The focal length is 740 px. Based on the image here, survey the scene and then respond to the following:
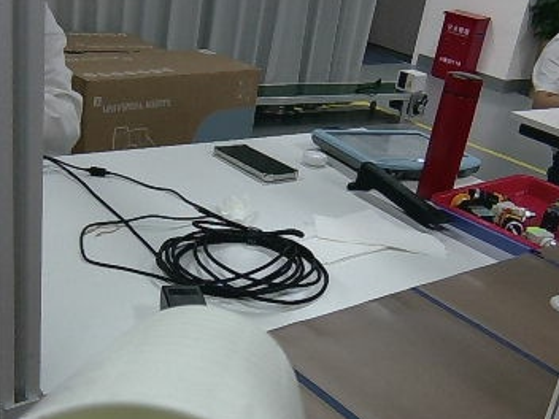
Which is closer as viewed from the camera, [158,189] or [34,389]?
[34,389]

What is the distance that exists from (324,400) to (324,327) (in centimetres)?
12.0

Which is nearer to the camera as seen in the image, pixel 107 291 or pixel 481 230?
pixel 107 291

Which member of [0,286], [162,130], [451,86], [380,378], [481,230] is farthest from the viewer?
[162,130]

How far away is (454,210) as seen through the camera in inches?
48.57

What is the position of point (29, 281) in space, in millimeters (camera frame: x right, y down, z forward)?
(-162, 47, 475)

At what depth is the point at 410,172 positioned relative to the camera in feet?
4.587

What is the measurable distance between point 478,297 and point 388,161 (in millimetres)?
599

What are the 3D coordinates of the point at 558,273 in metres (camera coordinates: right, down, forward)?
(0.357, 0.083, 0.944)

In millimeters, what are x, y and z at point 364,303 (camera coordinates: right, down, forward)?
(91, 101, 783)

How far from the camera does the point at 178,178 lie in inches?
49.48

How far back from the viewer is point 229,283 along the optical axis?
0.923 metres

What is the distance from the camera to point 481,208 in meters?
1.254

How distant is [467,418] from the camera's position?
0.622 m

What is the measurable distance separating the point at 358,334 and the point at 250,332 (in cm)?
53.9

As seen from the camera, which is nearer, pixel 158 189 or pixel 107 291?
pixel 107 291

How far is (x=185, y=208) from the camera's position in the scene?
44.86 inches

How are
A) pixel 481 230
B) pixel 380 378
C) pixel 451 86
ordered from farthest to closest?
pixel 451 86, pixel 481 230, pixel 380 378

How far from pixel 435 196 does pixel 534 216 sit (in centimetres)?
16.8

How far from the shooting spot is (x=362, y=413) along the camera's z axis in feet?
1.980

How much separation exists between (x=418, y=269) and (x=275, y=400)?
93.3cm

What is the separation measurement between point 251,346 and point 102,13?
375.4 cm

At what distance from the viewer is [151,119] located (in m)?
3.057
